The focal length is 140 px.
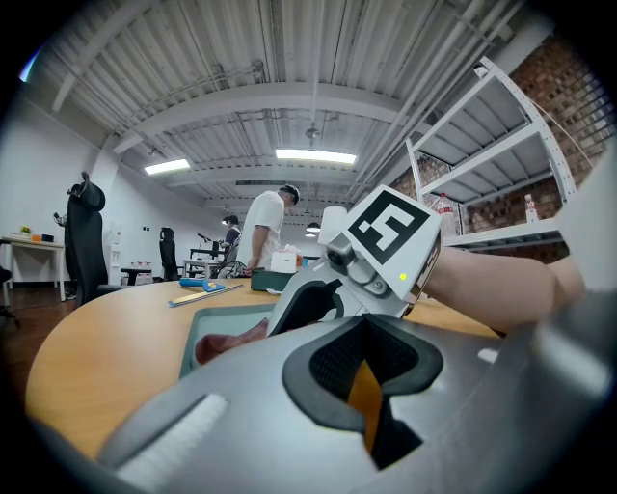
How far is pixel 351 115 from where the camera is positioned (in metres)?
1.721

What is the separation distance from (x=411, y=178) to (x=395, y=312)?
2.919 meters

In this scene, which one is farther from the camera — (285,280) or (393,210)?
(285,280)

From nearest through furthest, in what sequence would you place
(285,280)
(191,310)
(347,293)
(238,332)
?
(347,293) → (238,332) → (191,310) → (285,280)

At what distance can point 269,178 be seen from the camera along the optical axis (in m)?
3.164

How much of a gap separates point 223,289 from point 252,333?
0.382 metres

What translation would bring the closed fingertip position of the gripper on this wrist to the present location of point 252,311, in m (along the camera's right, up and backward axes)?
(-0.137, -0.090, -0.182)

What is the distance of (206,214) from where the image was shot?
15.420 feet

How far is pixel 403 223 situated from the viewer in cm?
9.7

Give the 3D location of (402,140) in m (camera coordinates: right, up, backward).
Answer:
(1.512, 1.742, -1.851)

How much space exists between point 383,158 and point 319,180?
1468 mm

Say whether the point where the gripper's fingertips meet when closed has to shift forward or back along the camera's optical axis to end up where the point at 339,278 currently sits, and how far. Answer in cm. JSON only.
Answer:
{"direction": "forward", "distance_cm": 3.2}

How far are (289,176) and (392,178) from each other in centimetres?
225.8

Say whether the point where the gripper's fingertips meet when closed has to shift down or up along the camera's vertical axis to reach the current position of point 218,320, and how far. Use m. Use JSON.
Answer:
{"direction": "down", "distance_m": 0.087}

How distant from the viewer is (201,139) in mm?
2027

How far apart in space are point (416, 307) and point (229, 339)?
17.04 inches

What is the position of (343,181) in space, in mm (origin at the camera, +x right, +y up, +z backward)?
(780, 1518, -3236)

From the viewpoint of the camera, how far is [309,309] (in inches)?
6.37

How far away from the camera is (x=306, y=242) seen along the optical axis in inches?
183.58

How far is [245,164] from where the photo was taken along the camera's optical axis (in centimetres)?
300.4

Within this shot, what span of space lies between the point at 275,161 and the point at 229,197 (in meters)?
2.505

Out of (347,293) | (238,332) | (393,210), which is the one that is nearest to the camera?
(393,210)

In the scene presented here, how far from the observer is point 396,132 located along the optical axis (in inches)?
72.31

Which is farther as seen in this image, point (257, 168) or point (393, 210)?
point (257, 168)

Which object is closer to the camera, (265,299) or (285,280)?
(265,299)

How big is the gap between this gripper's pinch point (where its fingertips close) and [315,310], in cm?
6.3

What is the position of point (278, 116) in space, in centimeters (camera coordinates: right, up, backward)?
(-50.2, 200.4, -178.0)
